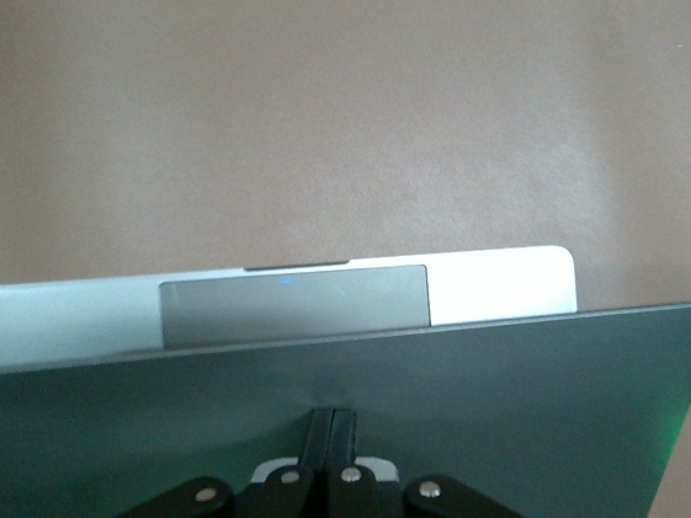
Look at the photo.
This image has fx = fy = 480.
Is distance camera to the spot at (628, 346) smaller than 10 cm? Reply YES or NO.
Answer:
NO.
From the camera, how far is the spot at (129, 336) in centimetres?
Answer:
The depth is 23.8 cm.
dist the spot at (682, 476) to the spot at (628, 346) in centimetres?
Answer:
About 16.8 cm.
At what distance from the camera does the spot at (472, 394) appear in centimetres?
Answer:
Its depth is about 16.9 cm.
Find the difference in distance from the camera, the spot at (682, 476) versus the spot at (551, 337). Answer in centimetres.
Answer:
About 10.4 cm.
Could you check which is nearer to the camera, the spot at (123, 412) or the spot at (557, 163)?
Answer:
The nearer one is the spot at (123, 412).
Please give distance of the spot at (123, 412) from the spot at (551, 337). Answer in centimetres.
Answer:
Somewhere around 14.9 cm.
